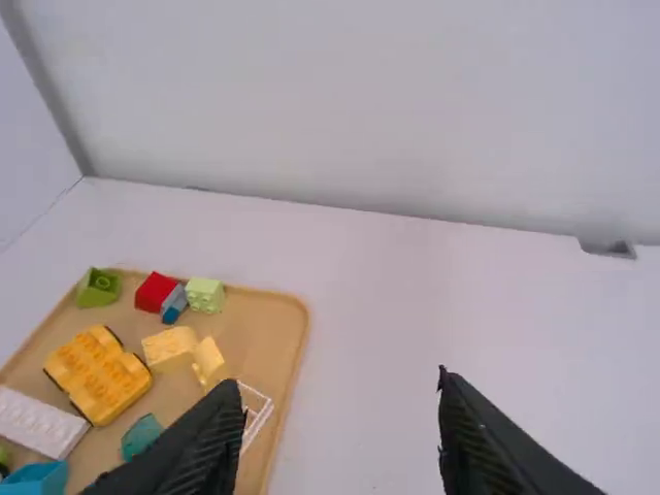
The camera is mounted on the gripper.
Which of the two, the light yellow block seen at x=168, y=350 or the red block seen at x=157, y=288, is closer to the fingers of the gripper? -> The light yellow block sits closer.
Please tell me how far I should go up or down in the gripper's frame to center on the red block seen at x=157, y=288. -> In the gripper's own frame, the vertical correction needed to align with the red block seen at x=157, y=288 is 147 mm down.
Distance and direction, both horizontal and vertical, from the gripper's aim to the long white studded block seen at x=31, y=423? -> That's 253 mm to the left and 199 mm down.
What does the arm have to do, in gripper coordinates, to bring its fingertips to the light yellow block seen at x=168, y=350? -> In the end effector's own frame, reaching the light yellow block seen at x=168, y=350 takes a move of 157 mm to the left, 172 mm down and 222 mm forward.
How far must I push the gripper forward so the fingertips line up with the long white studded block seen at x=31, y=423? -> The long white studded block seen at x=31, y=423: 162 mm.
